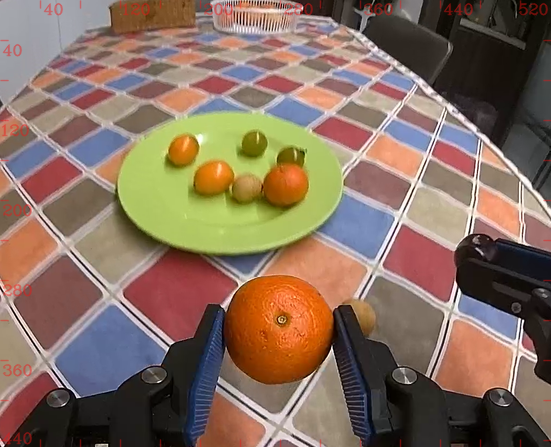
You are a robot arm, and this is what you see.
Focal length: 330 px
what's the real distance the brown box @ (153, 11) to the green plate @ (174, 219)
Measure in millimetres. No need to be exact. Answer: Approx. 811 millimeters
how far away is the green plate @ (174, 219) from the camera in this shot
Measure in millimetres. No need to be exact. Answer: Approx. 271 millimeters
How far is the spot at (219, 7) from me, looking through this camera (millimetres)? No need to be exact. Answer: Approx. 729 millimeters
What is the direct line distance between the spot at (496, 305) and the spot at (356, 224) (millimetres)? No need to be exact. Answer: Approx. 184 millimeters
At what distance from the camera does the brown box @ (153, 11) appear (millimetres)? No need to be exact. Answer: Approx. 754 millimeters
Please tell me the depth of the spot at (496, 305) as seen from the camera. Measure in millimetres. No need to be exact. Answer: Approx. 122 millimeters
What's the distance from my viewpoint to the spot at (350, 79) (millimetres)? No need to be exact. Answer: Approx. 579 millimeters
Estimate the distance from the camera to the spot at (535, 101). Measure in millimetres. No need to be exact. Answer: Approx. 1030 millimeters
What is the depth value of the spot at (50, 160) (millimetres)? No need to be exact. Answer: Approx. 341 millimeters
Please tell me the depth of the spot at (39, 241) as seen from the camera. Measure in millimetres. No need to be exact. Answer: Approx. 253 millimeters
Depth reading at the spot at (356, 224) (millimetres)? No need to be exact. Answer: Approx. 302 millimeters
